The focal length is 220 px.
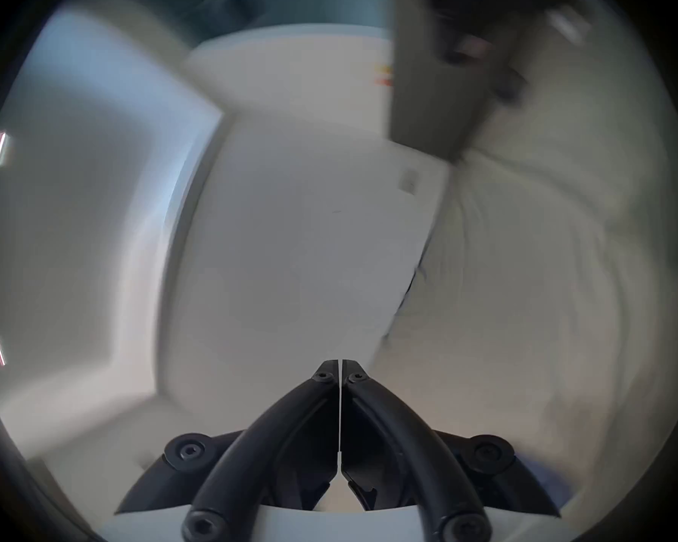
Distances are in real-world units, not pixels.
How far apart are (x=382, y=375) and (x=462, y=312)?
2.072 feet

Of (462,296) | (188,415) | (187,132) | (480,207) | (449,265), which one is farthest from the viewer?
(188,415)

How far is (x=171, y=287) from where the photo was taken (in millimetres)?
1627

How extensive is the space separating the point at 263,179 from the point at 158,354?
6.948 ft

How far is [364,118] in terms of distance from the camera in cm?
122.7

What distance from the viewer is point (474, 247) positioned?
0.650 metres

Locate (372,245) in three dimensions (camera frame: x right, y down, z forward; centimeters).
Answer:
(21.6, -16.4, 137.6)

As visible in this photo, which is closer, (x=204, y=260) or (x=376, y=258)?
(x=376, y=258)

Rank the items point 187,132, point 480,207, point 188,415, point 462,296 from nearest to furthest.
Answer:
point 462,296 < point 480,207 < point 187,132 < point 188,415

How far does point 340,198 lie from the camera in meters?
1.389

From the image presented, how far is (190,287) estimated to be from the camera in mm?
1627

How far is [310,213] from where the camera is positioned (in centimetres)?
142.6

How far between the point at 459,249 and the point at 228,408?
7.442 feet

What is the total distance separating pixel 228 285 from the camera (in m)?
1.559

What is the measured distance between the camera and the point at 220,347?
1600mm

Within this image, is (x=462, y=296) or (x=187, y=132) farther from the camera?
(x=187, y=132)

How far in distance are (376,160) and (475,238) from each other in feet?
3.120

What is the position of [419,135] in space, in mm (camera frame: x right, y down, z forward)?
(502, -842, 1109)

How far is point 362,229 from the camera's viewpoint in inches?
54.32

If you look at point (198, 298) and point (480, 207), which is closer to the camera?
point (480, 207)

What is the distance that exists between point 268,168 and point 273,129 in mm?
354

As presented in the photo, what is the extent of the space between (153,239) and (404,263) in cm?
213.8

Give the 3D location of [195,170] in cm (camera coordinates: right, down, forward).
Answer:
(-117.2, -82.0, 138.7)
